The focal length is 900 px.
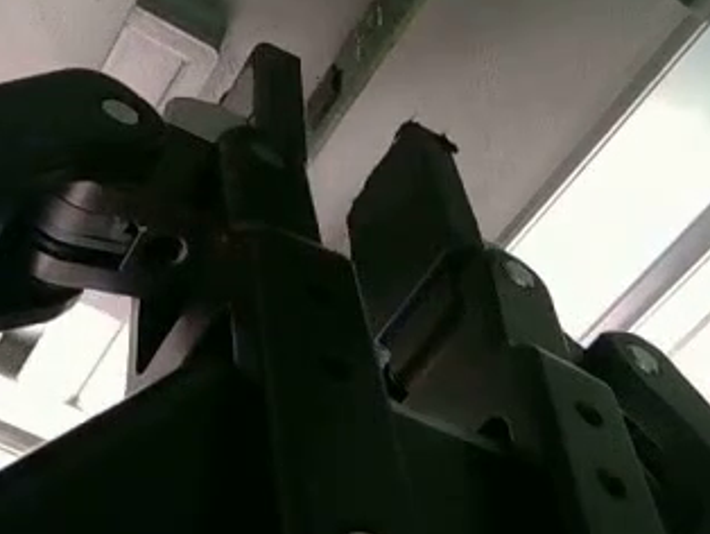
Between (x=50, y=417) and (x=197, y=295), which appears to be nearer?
(x=197, y=295)

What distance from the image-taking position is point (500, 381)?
0.105 metres

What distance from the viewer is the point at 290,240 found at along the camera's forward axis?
10.1cm

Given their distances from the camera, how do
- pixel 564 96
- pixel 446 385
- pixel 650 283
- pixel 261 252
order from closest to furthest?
1. pixel 261 252
2. pixel 446 385
3. pixel 564 96
4. pixel 650 283

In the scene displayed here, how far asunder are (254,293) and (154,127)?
3.3cm

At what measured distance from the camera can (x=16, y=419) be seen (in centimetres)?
23.2

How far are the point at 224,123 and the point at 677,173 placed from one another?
11.4 centimetres

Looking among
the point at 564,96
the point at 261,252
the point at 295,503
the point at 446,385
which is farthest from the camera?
the point at 564,96

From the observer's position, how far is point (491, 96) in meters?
0.178

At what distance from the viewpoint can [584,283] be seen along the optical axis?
0.215 metres

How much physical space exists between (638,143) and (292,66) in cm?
8.6

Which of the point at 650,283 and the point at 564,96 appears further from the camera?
the point at 650,283

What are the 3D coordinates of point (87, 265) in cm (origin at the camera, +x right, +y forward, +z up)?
(-3.2, 10.6, 0.0)

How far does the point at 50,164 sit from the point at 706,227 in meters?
0.158

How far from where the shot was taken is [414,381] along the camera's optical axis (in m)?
0.124

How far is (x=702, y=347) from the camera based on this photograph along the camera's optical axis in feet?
0.747

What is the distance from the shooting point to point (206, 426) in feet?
0.265

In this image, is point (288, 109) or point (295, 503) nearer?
point (295, 503)

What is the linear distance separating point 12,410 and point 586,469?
180mm

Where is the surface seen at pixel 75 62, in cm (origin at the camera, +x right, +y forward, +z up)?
(-5.4, 16.7, 4.0)

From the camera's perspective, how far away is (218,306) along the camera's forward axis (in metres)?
0.100

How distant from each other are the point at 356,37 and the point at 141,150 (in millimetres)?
72

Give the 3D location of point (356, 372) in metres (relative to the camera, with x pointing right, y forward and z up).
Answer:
(0.000, 0.087, -0.010)
